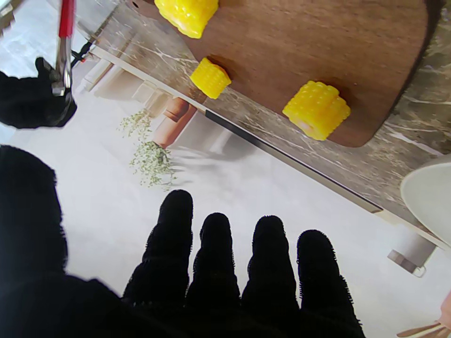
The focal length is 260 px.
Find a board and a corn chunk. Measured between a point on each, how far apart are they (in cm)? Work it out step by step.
Board: pixel (349, 45), depth ≈ 16.8 cm
Corn chunk: pixel (315, 111), depth ≈ 21.2 cm
Offset in the image plane ≈ 3.3 cm
Depth offset = 21.2 - 16.8 = 4.4 cm
Straight-line distance = sqrt(offset in the image plane^2 + depth offset^2) = sqrt(3.3^2 + 4.4^2) = 5.5 cm
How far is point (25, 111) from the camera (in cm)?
35.0
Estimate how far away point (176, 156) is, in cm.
74.0
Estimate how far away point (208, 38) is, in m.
0.284
